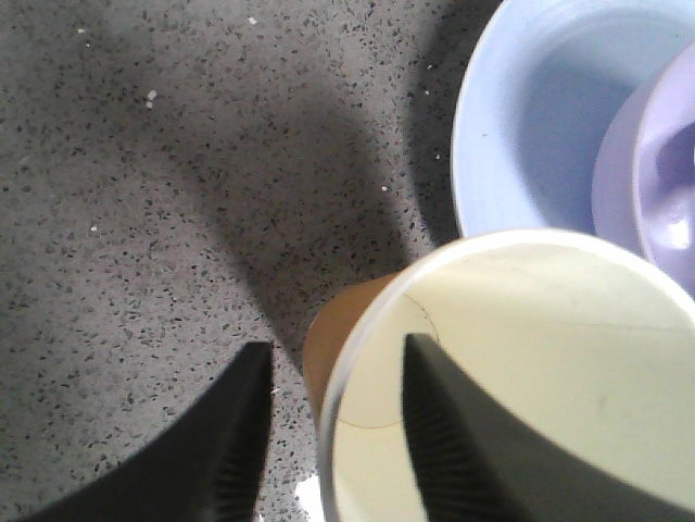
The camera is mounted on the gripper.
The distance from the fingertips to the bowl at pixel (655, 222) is 0.188 m.
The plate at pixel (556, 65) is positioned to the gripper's right.
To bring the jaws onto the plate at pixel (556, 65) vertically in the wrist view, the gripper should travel 0.056 m up.
